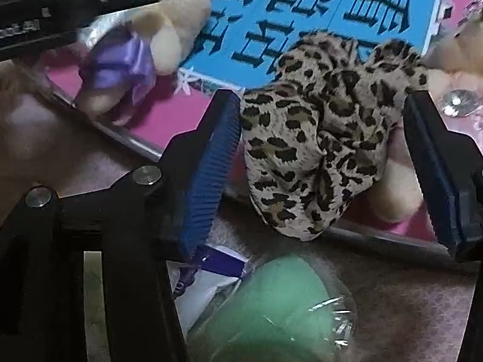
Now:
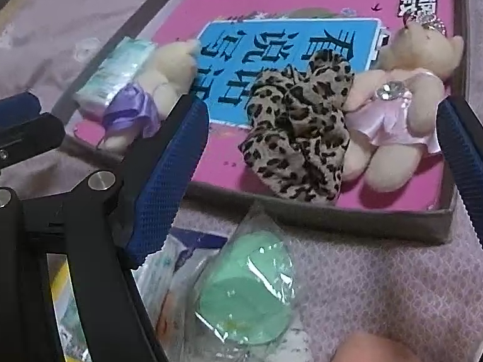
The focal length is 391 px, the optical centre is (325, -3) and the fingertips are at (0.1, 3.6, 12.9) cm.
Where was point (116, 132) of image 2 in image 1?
[99, 89]
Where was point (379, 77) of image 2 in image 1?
[445, 84]
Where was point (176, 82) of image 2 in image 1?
[182, 26]
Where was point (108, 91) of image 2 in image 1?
[94, 29]
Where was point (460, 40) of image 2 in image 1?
out of view
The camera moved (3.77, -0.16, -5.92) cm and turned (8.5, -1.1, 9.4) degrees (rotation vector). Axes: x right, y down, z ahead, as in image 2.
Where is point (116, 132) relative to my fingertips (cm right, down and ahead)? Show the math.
In image 1: (99, 89)
Lens distortion: too large to triangulate
Depth by eye ≈ 20.7 cm
Right of the camera ≈ -13.0 cm
Down from the camera ≈ 8.3 cm
Offset = (right, down, depth) - fingertips = (-13.0, 8.3, 20.7) - (0.1, 3.6, 12.9) = (-13.1, 4.7, 7.8) cm
If I closed now, would that point be between the fingertips? no
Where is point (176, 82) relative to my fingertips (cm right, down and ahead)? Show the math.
In image 1: (182, 26)
Lens distortion: too large to triangulate
Depth by eye ≈ 25.6 cm
Right of the camera ≈ -10.5 cm
Down from the camera ≈ 5.9 cm
Offset = (right, down, depth) - fingertips = (-10.5, 5.9, 25.6) - (0.1, 3.6, 12.9) = (-10.6, 2.3, 12.7) cm
If I closed now, would that point be between the fingertips? no
